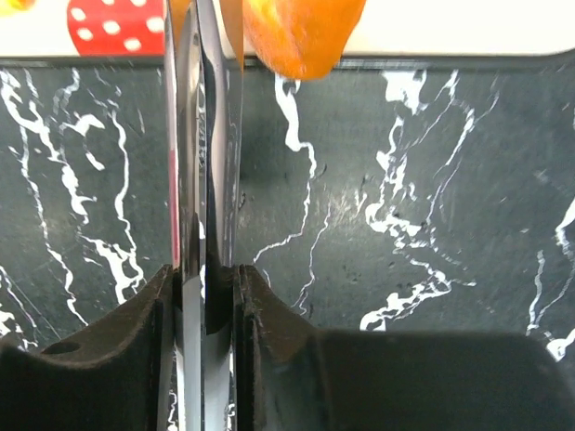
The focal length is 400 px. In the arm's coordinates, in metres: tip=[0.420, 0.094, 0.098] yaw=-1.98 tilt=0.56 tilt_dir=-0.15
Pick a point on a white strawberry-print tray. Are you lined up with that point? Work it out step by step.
White strawberry-print tray: pixel (68, 28)
Going straight down, the gripper lands at: (206, 273)
Error right in the picture ≈ -0.079 m
Error up in the picture ≈ 0.091 m
Picture right, in the arm's axes = (cos(yaw), sin(yaw)) = (cos(-1.98), sin(-1.98)) = (-0.398, -0.917)
Picture up, in the arm's axes = (-sin(yaw), cos(yaw)) = (0.917, -0.398)
Move = error right × picture right + error up × picture up = -0.079 × (-0.398, -0.917) + 0.091 × (0.917, -0.398) = (0.115, 0.036) m
Target = tip + move = (0.420, 0.094) + (0.115, 0.036) = (0.535, 0.130) m
Length of the move = √(0.115² + 0.036²) = 0.121 m
Lined up (within 0.02 m)? 0.121 ≥ 0.02, so no
